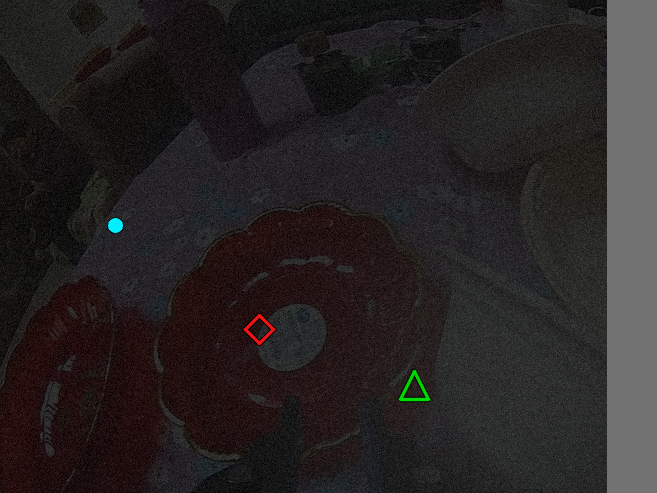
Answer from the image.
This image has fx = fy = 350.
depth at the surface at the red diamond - 215 mm
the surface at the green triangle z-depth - 157 mm
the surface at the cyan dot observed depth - 386 mm
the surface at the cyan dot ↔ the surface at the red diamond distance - 276 mm
